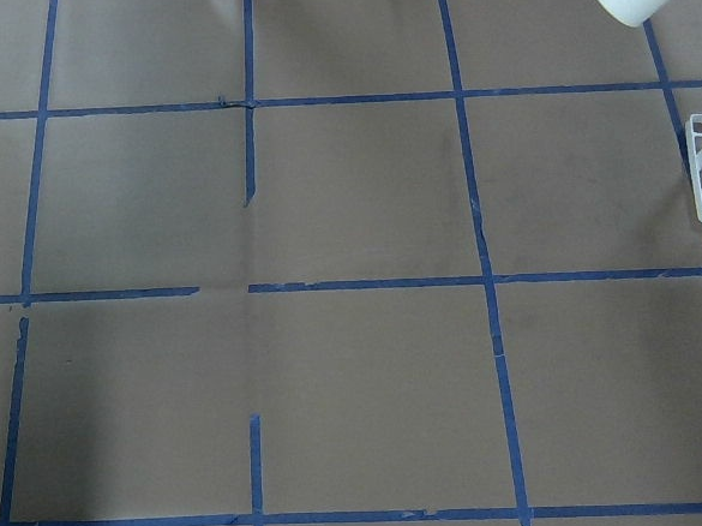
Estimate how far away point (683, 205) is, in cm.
90.0
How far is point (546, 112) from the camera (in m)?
0.95
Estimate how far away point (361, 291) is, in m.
0.87
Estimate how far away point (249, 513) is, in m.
0.79
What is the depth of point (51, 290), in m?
0.90
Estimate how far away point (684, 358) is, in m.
0.83
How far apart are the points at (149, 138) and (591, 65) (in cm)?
52.2
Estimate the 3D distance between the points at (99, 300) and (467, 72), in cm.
50.5
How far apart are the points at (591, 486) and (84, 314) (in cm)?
52.4
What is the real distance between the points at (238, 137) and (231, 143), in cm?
1.1
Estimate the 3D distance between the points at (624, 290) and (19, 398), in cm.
62.8
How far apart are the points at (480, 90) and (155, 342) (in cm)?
47.8
